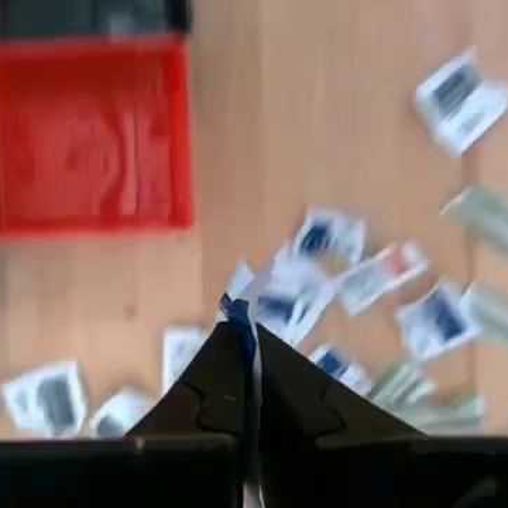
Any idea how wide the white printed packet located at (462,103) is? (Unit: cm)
About 5 cm across.

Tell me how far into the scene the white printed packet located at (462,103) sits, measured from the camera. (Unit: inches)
Roughly 12 in from the viewpoint.

